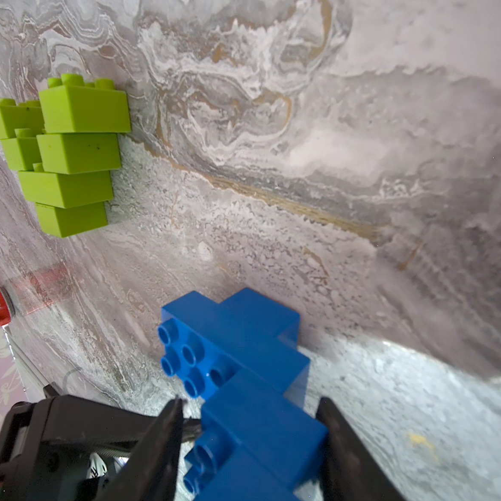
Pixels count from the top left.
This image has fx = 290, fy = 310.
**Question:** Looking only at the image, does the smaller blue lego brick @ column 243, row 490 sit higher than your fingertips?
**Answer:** no

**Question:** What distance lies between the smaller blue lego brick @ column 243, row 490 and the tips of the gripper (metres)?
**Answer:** 0.028

